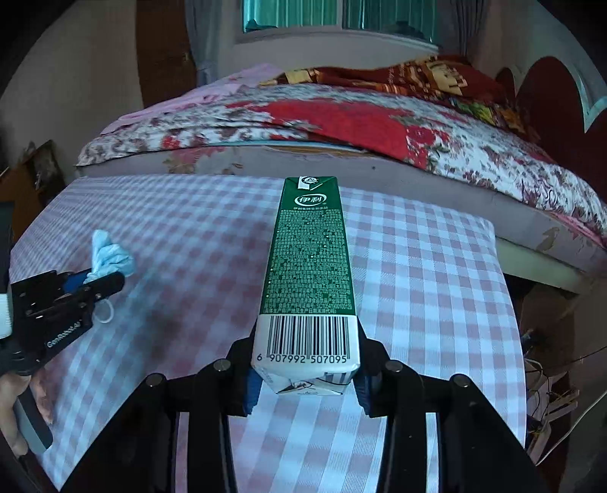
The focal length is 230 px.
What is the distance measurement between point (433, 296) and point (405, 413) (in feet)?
0.54

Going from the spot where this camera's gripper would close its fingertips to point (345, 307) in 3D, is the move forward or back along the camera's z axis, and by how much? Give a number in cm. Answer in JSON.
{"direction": "back", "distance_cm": 4.4}

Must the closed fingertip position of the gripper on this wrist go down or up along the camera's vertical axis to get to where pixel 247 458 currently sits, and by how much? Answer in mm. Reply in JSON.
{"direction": "down", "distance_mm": 92}

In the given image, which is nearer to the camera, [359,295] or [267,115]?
[359,295]

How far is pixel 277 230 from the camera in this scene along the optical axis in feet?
0.38

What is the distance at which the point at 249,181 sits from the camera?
0.34 meters

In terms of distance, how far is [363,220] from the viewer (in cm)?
26.5

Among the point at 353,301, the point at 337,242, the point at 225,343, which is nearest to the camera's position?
the point at 353,301

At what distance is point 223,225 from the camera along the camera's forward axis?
267 millimetres

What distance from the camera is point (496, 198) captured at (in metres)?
0.30

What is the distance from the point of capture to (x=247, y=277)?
213 mm

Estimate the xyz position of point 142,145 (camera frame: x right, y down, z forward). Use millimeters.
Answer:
(-395, -282, 408)

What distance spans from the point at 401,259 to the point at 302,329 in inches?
6.91

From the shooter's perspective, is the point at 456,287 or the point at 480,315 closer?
the point at 480,315

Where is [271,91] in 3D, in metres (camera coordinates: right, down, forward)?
(-0.115, -0.564, 0.615)

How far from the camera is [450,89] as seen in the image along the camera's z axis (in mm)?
695

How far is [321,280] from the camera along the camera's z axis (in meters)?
0.09

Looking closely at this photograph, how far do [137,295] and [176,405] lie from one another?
0.19 meters

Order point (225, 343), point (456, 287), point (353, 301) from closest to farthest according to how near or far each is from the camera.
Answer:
point (353, 301) < point (225, 343) < point (456, 287)

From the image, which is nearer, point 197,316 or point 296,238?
point 296,238

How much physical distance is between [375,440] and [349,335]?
103 millimetres

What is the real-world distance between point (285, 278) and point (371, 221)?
0.645 feet

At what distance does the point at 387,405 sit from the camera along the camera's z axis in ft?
0.21

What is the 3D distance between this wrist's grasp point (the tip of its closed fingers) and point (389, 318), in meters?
0.08

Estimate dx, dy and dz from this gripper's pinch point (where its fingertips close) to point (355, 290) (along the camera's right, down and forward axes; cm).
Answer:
(4.2, -1.1, 7.1)

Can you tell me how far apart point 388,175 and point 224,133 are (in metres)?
0.31

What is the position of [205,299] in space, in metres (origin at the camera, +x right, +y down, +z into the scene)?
(-0.092, 0.035, 0.196)
